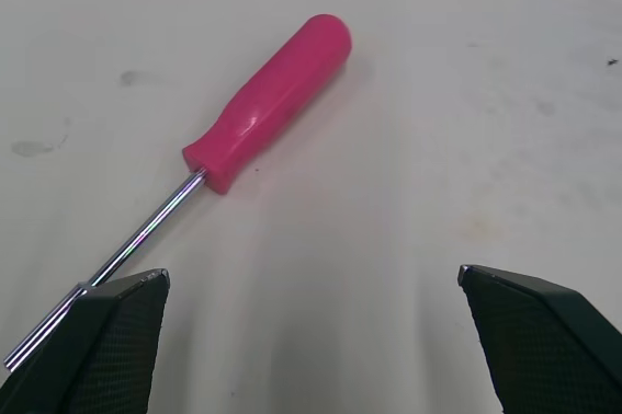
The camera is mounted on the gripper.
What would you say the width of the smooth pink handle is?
2.2 cm
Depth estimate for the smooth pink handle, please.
16.1 cm
